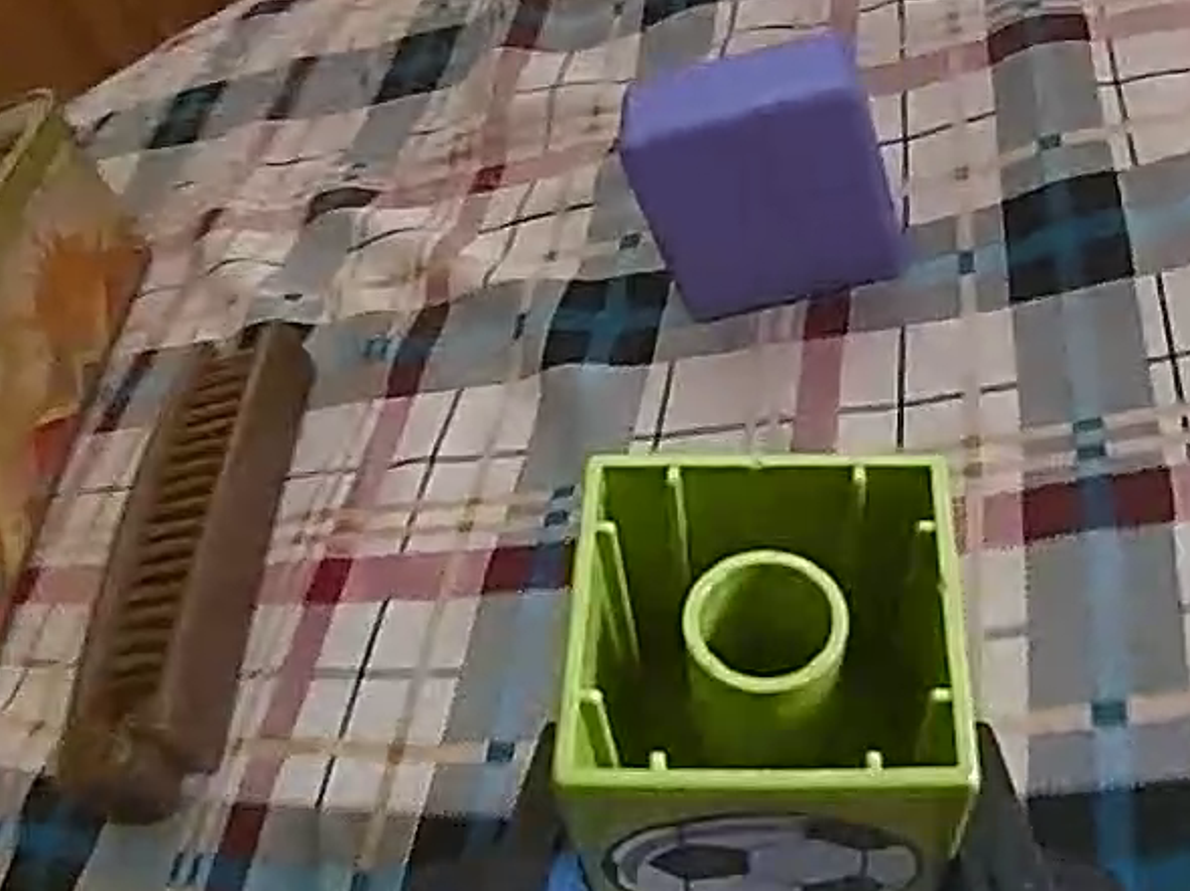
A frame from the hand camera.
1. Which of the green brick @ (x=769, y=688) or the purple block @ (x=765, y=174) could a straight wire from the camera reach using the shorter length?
the green brick
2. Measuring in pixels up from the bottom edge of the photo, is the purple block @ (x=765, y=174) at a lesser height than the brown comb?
no
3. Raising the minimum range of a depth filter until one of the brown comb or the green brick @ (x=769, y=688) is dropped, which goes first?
the green brick
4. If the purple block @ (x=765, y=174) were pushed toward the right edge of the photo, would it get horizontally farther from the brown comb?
yes
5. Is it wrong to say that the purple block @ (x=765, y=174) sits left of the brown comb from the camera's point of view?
yes
